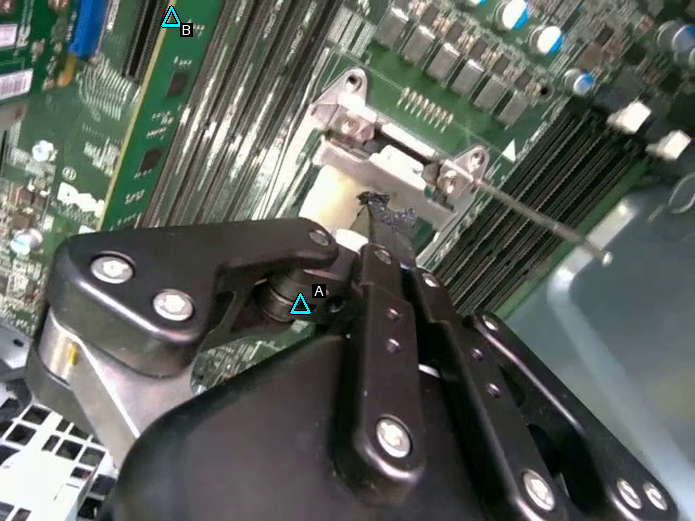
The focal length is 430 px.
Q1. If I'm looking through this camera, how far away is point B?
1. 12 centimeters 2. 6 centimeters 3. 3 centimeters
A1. 1

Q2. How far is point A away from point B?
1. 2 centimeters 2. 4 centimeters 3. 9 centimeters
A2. 3

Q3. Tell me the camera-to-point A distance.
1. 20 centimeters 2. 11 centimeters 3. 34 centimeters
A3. 2

